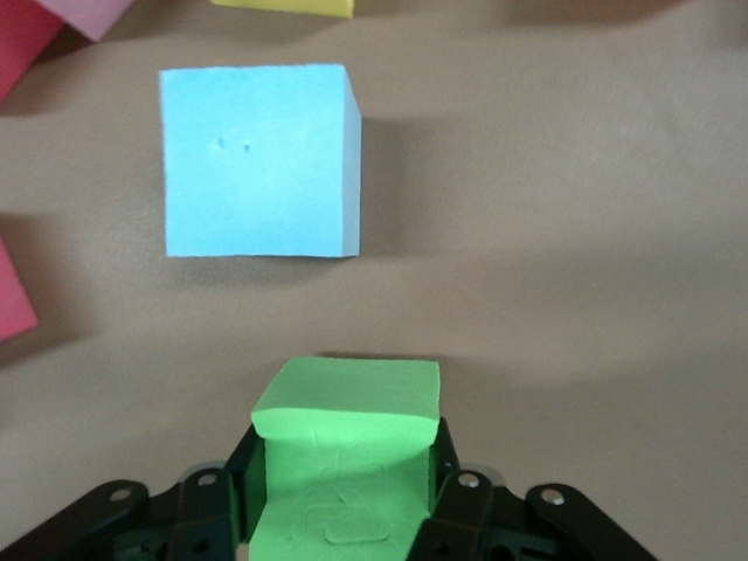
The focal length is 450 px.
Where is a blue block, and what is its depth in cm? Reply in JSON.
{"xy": [263, 139], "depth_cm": 14.3}
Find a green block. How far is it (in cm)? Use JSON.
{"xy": [346, 426], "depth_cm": 13.4}
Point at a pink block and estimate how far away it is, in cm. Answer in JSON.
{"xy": [16, 312], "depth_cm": 20.6}
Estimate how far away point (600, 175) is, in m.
0.195
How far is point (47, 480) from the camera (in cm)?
22.3
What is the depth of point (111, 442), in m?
0.219
